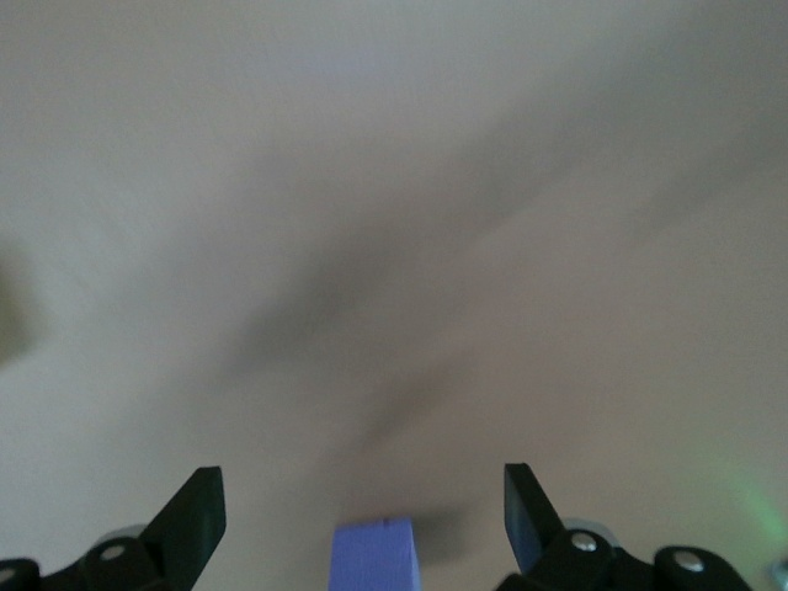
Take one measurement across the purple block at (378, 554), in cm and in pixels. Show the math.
Physical size ≈ 6.1 cm
Edge pixels: (331, 554), (415, 554)
Size in the image = 415 - 331 = 84 px
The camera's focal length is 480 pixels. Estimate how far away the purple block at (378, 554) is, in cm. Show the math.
Distance = focal length × physical size / size in the image = 480 × 6.1 / 84 = 34.9 cm
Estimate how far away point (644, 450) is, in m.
0.334
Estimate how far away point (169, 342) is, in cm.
28.4
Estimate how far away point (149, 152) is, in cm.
23.7
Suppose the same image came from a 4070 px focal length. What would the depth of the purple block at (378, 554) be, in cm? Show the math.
Distance = focal length × physical size / size in the image = 4070 × 6.1 / 84 = 295.6 cm
